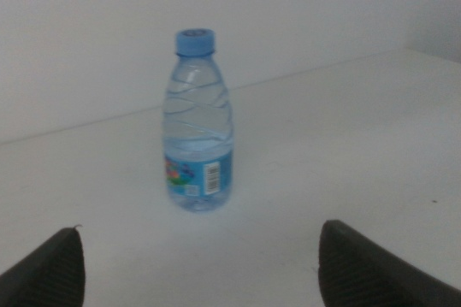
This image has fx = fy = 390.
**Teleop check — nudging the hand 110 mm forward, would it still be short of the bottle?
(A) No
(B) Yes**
(B) Yes

